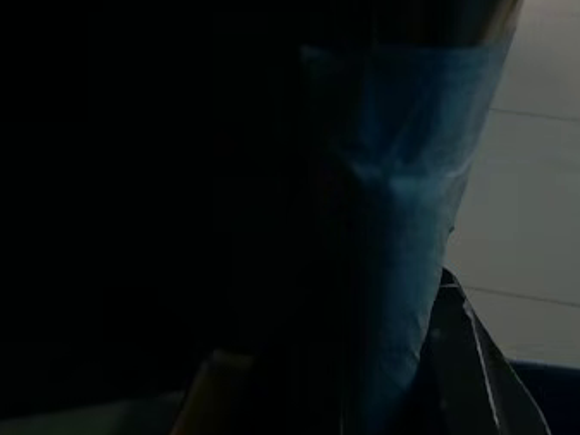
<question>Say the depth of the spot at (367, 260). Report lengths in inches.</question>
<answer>It's 2.8 inches away.</answer>
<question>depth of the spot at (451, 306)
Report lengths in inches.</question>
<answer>About 3.4 inches.</answer>
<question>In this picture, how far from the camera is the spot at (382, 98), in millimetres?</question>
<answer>About 62 millimetres from the camera.</answer>
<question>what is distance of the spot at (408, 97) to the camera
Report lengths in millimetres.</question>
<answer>Depth: 61 millimetres.</answer>
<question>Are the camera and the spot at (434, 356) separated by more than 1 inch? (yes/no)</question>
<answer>yes</answer>
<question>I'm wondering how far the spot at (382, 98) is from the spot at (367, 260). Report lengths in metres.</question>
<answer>Roughly 0.018 metres.</answer>
